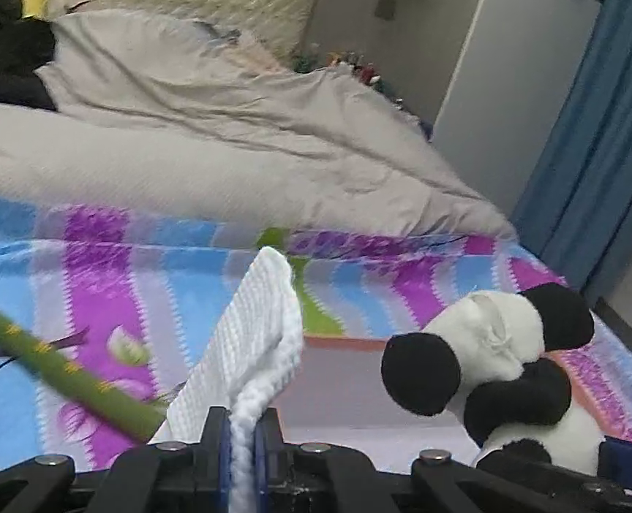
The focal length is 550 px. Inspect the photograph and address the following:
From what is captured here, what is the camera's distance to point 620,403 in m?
0.70

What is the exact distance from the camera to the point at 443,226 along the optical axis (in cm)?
93.8

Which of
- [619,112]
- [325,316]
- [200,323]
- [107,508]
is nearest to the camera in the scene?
[107,508]

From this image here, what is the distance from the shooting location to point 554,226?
2418 mm

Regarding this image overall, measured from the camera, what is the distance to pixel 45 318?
51.4 cm

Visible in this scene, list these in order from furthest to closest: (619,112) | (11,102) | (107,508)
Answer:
1. (619,112)
2. (11,102)
3. (107,508)

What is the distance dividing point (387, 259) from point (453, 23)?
1.45 metres

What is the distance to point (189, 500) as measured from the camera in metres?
0.09

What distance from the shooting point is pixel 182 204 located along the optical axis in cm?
68.4

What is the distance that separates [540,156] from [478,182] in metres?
0.39

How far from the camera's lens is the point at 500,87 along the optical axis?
2.03 metres

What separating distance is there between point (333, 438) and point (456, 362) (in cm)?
34.8

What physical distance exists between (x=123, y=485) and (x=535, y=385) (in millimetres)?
158

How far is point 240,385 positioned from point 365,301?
1.945ft

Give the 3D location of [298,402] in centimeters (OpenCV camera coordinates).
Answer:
(-1.5, 13.3, 49.2)

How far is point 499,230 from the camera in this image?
1.05 metres

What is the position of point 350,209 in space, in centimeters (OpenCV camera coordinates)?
(5.4, -7.4, 86.4)

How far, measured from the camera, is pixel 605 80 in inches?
83.12

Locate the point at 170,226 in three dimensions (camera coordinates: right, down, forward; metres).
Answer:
(-0.180, -0.038, 0.668)

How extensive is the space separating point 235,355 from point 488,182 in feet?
7.66

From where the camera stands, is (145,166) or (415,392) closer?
(415,392)

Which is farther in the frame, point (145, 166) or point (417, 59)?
point (417, 59)
